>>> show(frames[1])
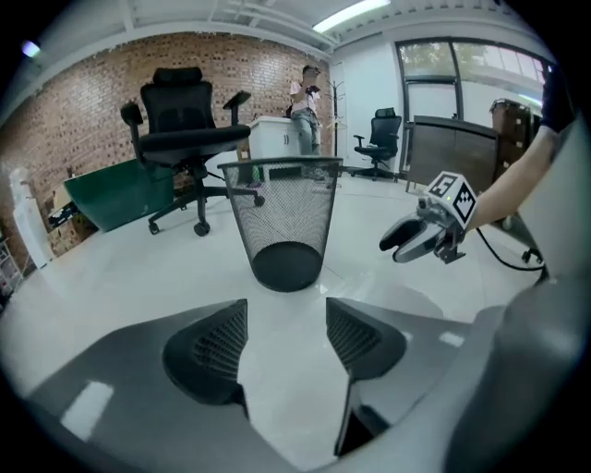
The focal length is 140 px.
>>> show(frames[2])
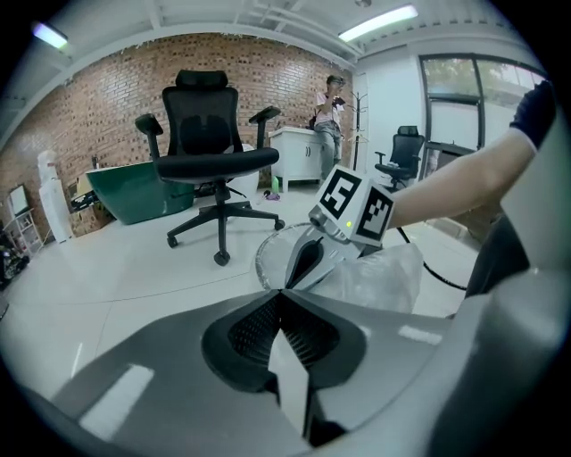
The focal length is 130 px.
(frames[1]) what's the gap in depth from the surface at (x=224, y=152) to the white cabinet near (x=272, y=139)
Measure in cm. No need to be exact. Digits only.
24

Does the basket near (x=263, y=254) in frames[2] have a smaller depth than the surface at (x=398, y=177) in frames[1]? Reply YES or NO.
YES.

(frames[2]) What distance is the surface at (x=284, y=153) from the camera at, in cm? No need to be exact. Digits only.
150

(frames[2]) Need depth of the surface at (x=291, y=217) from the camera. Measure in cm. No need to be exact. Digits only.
100

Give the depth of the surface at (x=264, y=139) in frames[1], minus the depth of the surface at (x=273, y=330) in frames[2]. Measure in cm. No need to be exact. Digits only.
137

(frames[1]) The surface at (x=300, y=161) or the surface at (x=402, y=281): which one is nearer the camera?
surface at (x=300, y=161)

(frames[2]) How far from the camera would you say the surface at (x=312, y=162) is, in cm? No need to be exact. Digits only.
166

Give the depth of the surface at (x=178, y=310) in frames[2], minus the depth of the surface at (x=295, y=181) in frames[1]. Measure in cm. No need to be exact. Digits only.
15

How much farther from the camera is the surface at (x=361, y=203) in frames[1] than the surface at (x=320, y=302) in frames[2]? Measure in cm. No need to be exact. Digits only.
74

